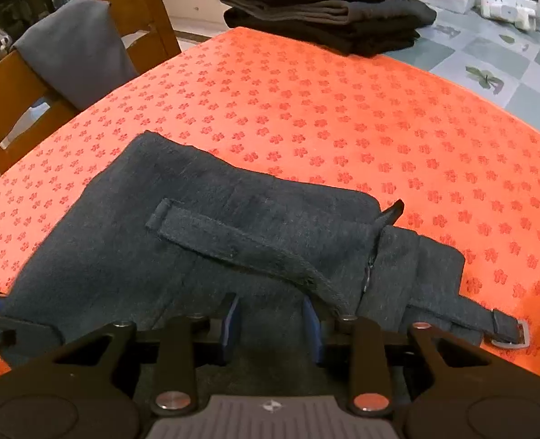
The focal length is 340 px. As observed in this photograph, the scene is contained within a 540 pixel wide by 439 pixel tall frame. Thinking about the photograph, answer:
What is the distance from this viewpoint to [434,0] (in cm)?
48.7

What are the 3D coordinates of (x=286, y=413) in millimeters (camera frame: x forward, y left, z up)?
(51, -3, -33)

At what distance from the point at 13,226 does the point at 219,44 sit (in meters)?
0.356

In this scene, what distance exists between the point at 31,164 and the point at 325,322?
0.399 meters

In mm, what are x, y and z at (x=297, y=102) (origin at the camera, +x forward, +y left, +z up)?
(319, -27, 115)

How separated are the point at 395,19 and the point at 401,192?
0.904 ft

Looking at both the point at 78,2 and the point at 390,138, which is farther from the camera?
the point at 78,2

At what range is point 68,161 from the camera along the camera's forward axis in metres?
0.320

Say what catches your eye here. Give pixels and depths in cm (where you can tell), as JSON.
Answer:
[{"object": "dark grey garment", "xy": [201, 243]}, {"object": "orange patterned tablecloth", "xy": [328, 117], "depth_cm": 29.9}]

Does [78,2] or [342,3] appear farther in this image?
[78,2]

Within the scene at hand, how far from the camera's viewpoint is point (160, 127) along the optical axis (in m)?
0.325

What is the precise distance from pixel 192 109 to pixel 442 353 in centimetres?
32.7

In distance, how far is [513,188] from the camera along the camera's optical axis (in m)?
0.225

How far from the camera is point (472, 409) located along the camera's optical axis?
0.046m

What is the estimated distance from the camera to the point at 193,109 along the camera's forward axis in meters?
0.336

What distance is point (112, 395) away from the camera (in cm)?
5.4

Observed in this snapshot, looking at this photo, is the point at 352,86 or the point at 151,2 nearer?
the point at 352,86

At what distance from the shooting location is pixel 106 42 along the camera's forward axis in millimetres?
415
